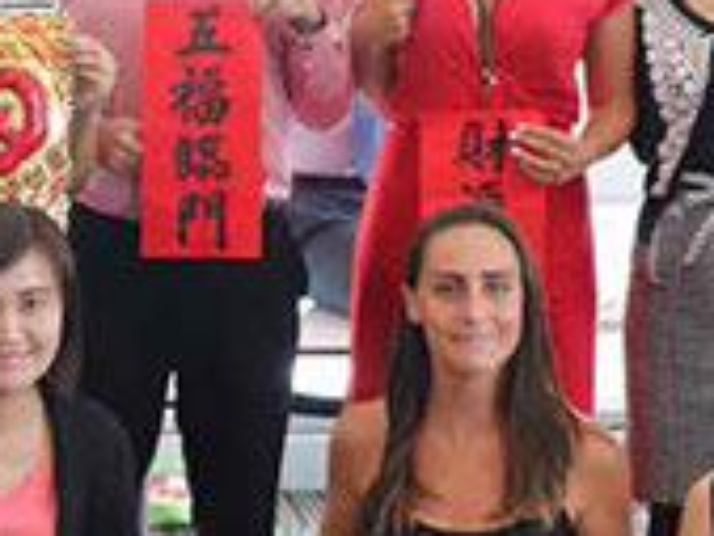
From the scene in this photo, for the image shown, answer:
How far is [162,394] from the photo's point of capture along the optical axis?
3188 mm

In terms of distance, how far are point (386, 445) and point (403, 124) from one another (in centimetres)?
64

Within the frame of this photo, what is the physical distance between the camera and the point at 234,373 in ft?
10.3

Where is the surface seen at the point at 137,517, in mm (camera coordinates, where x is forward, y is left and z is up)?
(2789, 273, -312)

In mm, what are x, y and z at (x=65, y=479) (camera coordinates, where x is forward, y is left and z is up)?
(2650, 345, -253)

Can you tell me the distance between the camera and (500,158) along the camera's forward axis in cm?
311

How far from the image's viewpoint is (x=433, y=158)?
10.3 feet

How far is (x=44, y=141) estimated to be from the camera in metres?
2.84

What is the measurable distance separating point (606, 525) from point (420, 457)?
228 millimetres

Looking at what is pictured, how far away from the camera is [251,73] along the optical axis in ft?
9.87

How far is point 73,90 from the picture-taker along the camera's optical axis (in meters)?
2.99

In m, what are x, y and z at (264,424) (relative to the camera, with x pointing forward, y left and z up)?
(3.18, 0.13, -0.22)

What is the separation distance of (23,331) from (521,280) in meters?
0.60

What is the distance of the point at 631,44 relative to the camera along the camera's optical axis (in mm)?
3227

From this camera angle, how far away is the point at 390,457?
8.92 feet

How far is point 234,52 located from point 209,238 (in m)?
0.25
